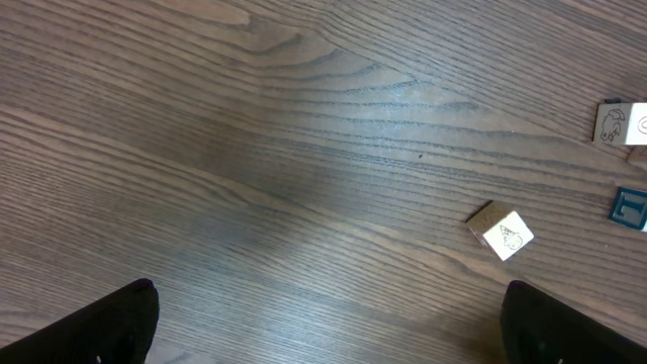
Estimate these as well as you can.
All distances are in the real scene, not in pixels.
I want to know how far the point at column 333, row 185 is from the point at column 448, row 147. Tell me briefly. Roughly 9.8 centimetres.
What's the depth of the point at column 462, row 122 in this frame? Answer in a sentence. The depth is 26.2 centimetres.
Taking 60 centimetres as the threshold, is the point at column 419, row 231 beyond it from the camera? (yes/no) no
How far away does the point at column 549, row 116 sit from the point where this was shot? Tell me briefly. Estimated at 26.5 centimetres.
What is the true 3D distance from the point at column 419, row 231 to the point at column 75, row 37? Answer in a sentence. My estimate is 30.1 centimetres.
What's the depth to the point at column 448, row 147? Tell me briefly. 26.5 centimetres from the camera.
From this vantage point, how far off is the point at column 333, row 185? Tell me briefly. 26.6 centimetres, roughly.
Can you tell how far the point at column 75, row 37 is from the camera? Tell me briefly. Around 23.5 centimetres.
